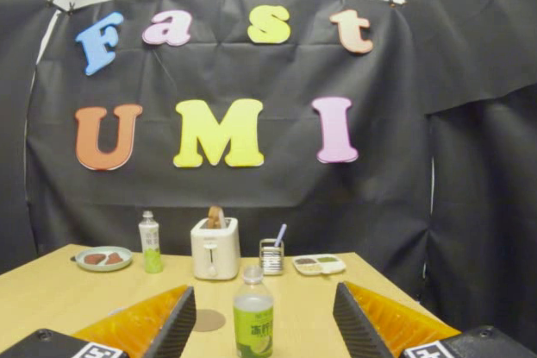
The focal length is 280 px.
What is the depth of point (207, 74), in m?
1.037
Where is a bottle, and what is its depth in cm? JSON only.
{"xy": [253, 302], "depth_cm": 34.4}
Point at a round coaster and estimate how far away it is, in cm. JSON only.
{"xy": [208, 317], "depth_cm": 50.0}
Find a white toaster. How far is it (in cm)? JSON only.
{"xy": [215, 241], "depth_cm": 70.0}
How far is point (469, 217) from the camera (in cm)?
80.3
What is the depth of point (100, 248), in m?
0.842
